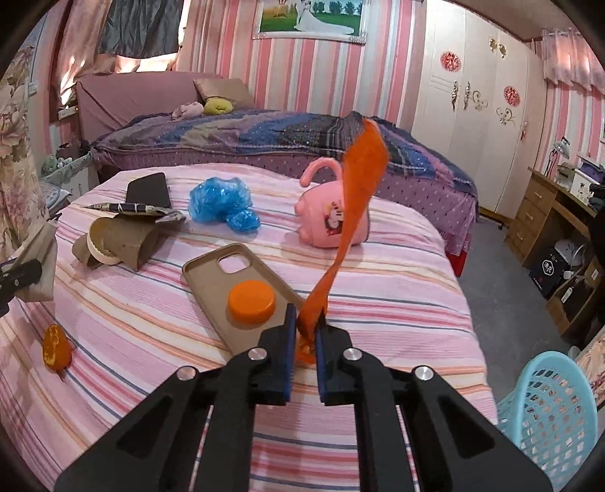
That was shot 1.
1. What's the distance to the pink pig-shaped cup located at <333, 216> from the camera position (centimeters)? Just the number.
23.9
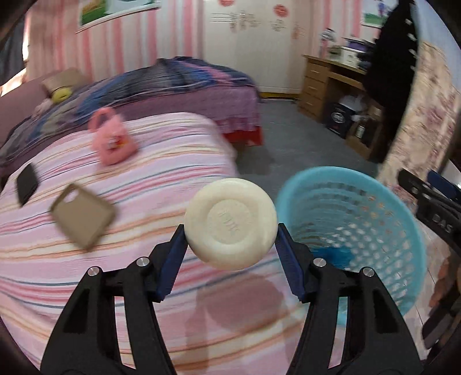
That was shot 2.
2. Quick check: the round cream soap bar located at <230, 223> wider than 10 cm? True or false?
False
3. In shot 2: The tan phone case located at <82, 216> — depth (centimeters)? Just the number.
17.8
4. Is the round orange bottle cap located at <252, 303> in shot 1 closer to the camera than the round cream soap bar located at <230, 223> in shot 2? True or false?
False
